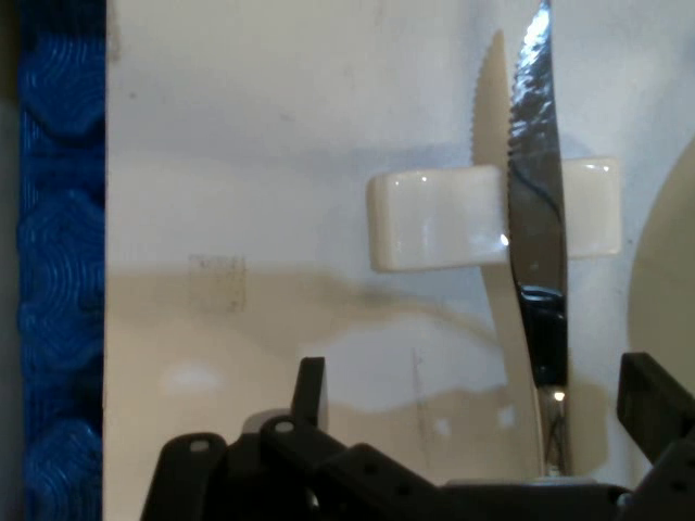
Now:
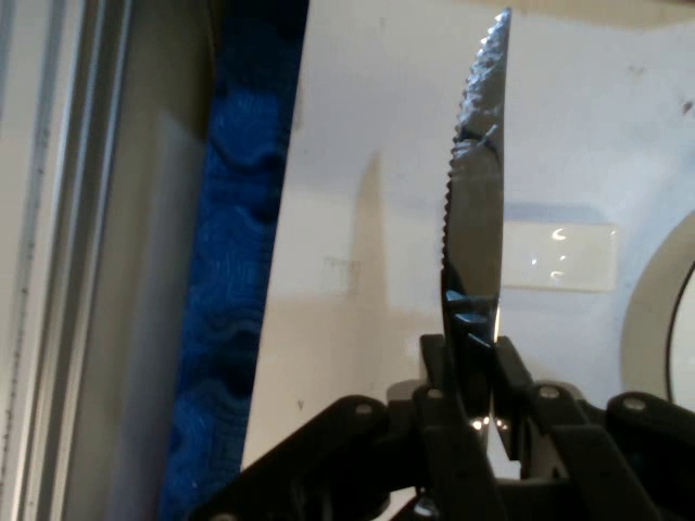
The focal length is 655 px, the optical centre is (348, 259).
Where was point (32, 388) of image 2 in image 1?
out of view
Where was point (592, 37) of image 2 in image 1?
out of view
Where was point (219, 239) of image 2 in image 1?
[53, 237]
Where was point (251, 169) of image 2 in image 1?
[83, 140]
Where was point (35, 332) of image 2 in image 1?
out of view
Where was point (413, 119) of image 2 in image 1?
[295, 29]
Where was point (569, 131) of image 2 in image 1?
[525, 28]
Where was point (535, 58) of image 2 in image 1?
out of view
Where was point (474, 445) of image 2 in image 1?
on the gripper
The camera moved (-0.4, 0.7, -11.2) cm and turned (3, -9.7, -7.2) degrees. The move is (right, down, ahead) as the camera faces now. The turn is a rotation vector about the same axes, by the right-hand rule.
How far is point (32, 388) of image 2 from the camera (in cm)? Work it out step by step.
In image 1: out of view, so can't triangulate
Estimated depth ≈ 38.5 cm
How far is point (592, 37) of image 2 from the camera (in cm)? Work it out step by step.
In image 1: out of view, so can't triangulate
Estimated depth ≈ 31.8 cm
